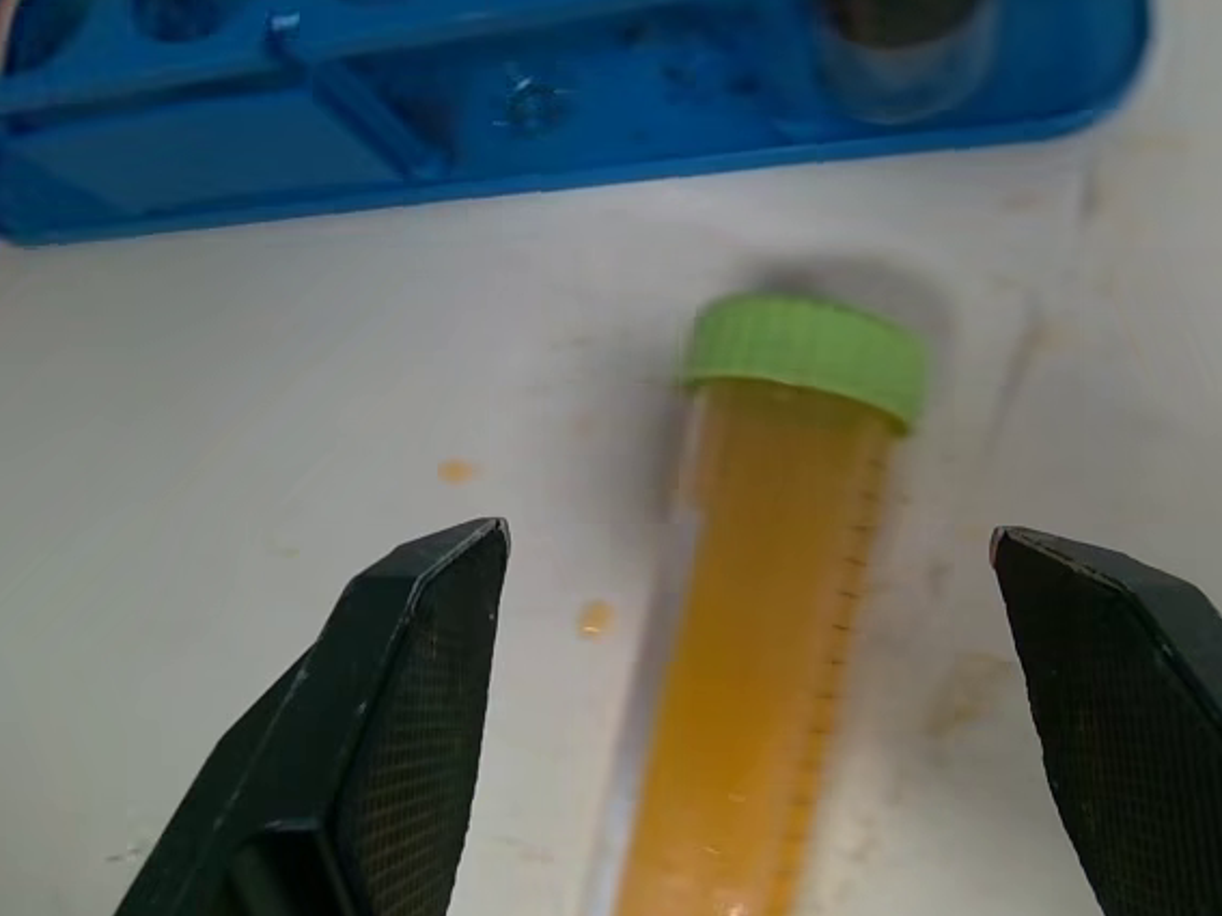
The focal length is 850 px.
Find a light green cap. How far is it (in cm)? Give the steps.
Location: (787, 339)
Opposite edges: (695, 330), (927, 378)
Size in the image = sqrt((927 - 695)^2 + (378 - 330)^2) = 237 px
Actual size ≈ 3.6 cm
Depth = focal length * actual size / size in the image = 850 * 3.6 / 237 = 12.9 cm
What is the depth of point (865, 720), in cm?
13.4
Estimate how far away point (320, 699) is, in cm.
6.5
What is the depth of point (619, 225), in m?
0.162
